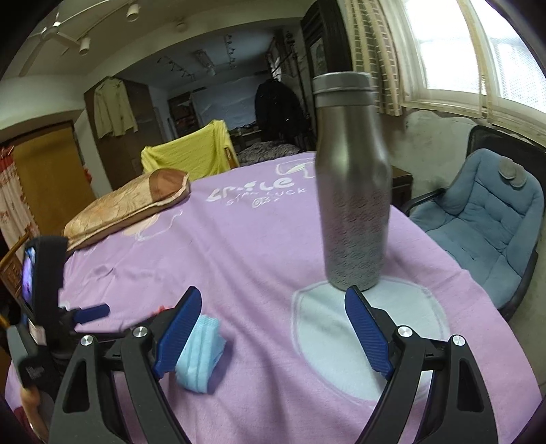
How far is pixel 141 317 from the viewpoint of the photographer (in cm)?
22.9

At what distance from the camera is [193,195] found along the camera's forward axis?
23.62 inches

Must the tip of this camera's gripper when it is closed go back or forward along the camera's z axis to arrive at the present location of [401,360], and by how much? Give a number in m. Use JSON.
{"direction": "back", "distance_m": 0.075}

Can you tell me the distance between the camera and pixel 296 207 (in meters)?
0.395

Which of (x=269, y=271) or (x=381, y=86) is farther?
(x=381, y=86)

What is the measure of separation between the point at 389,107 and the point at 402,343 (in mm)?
1247

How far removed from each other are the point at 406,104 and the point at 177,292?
4.308ft

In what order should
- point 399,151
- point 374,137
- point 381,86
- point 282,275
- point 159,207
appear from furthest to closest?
1. point 399,151
2. point 381,86
3. point 159,207
4. point 282,275
5. point 374,137

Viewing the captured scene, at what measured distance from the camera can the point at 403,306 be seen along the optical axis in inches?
6.71

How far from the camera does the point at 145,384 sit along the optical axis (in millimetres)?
44

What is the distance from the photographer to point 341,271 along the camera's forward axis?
0.203m

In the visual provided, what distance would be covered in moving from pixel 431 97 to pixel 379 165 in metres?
1.189

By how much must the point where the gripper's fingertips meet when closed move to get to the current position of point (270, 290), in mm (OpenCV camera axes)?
(-6, 26, 102)

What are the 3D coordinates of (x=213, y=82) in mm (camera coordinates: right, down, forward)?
(-1400, -3459, 3774)

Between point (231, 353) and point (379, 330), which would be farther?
point (231, 353)

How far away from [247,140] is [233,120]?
871 millimetres

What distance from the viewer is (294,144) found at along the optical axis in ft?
8.708

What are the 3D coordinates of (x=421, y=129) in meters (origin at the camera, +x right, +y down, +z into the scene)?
(0.804, -0.572, 0.844)

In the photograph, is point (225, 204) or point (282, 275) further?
point (225, 204)

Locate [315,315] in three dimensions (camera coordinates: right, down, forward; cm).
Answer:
(3.9, 7.8, 18.9)

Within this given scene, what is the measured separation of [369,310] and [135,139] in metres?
2.793

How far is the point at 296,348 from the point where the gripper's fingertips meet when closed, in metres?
0.074

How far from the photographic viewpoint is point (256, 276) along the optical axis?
0.254m

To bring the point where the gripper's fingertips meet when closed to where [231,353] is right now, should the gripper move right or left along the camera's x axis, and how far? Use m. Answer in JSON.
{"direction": "left", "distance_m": 0.042}

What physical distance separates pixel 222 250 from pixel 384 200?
0.242 meters

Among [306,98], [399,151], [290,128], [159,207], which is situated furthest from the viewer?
[290,128]

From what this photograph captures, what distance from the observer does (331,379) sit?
5.22 inches
